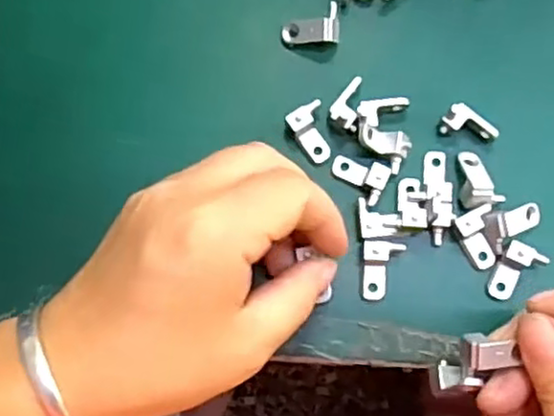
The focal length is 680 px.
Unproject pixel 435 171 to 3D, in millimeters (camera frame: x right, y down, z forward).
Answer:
(68, -16, 293)

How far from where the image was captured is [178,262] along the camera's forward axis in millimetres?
211

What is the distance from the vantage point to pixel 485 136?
295mm

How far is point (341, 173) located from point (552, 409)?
0.404 ft

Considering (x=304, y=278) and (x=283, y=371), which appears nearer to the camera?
(x=304, y=278)

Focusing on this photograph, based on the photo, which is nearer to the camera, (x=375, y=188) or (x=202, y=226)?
(x=202, y=226)

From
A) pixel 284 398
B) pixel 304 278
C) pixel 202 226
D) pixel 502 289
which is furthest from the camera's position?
pixel 284 398

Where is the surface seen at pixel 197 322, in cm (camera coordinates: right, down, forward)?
(-2.5, 3.6, 21.6)

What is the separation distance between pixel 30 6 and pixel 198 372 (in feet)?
0.654

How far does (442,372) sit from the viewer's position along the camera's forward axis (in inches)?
10.21

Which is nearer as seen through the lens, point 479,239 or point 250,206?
point 250,206

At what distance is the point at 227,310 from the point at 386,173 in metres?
0.100

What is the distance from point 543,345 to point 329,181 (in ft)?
0.355

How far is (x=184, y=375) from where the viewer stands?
21.9 centimetres

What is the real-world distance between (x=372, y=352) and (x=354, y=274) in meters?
0.033

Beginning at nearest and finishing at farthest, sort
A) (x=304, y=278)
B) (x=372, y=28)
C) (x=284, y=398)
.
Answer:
(x=304, y=278)
(x=372, y=28)
(x=284, y=398)

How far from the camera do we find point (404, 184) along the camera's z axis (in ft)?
0.952

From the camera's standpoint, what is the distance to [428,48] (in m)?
0.322

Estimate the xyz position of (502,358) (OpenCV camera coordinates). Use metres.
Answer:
(0.080, 0.053, 0.244)

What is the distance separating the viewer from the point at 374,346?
0.280 metres

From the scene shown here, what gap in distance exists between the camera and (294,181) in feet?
0.763

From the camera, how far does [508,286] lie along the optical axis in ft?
0.929

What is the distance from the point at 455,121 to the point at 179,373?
15.7cm
